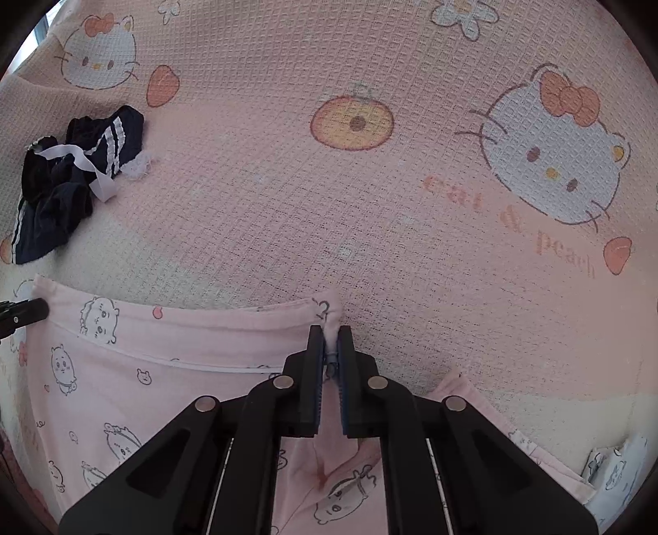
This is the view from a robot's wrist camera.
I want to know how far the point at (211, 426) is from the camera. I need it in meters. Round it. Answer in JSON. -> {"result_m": 0.06}
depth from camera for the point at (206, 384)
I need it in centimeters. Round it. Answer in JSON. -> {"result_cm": 12}
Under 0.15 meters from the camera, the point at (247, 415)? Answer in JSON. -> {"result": true}
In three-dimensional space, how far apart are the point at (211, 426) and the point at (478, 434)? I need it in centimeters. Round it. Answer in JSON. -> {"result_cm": 8}
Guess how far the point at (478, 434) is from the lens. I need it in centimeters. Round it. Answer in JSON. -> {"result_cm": 5}
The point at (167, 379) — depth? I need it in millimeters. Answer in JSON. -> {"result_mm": 117}
